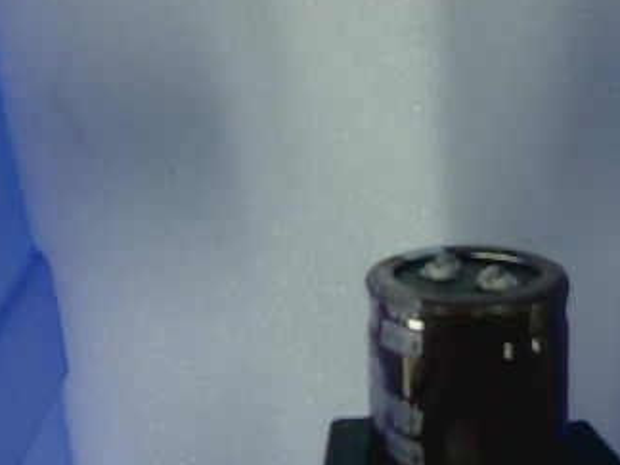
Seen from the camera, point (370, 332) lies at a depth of 5.4 inches.
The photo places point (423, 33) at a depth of 8.6 inches.
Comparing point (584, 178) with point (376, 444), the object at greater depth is point (584, 178).
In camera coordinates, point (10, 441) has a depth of 8.7 inches.
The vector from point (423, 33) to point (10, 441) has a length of 5.5 inches.
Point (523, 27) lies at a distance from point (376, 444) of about 4.8 inches.
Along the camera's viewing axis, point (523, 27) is 8.5 inches out.
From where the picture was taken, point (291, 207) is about 9.4 inches away.
